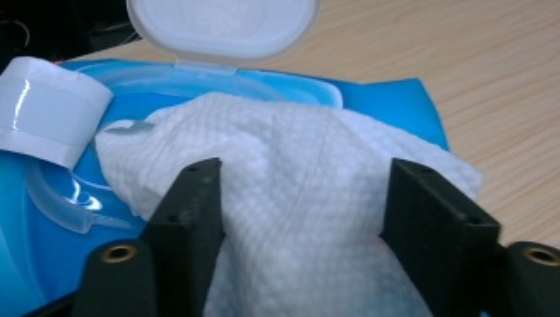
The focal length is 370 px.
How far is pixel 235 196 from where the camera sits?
0.099m

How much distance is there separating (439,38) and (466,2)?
9.0cm

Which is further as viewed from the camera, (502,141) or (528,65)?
(528,65)

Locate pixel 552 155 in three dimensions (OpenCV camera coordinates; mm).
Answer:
(153, -2, 212)

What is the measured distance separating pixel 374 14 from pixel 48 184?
33.0 cm

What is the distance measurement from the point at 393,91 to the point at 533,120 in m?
0.142

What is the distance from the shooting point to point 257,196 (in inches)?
3.88

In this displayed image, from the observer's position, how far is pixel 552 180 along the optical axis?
198 millimetres

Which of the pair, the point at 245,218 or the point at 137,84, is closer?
the point at 245,218

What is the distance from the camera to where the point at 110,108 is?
0.468 ft

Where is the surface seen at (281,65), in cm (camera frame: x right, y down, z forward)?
(0.1, -7.5, 30.1)

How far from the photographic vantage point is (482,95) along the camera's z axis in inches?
10.11

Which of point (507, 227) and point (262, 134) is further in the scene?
point (507, 227)

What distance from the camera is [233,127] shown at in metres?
0.111

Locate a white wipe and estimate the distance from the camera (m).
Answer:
[295, 187], 0.097 m

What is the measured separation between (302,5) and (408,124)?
71mm

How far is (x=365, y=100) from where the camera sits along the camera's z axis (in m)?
0.144

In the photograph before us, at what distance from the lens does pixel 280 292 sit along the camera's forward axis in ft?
0.279
